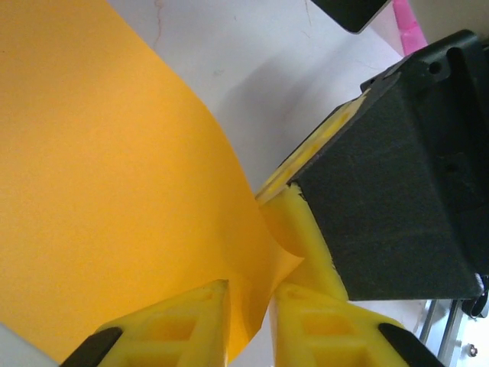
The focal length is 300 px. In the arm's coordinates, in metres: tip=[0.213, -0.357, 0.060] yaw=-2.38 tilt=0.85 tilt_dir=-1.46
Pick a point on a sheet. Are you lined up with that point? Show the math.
Sheet: pixel (99, 190)
Going straight down, the gripper lands at: (191, 281)
Gap right in the picture ≈ -0.040 m
Gap up in the picture ≈ 0.036 m
Picture right, in the arm's axes = (cos(yaw), sin(yaw)) = (cos(-2.38), sin(-2.38)) = (-0.724, -0.690)
Picture up, in the arm's axes = (-sin(yaw), cos(yaw)) = (0.690, -0.724)
Move = gap right * picture right + gap up * picture up = -0.040 * (-0.724, -0.690) + 0.036 * (0.690, -0.724) = (0.054, 0.002) m
Target = tip + move = (0.213, -0.357) + (0.054, 0.002) = (0.267, -0.355) m
Distance to move = sqrt(0.054^2 + 0.002^2) = 0.054 m
Lined up (within 0.02 m)? 0.054 >= 0.02, so no
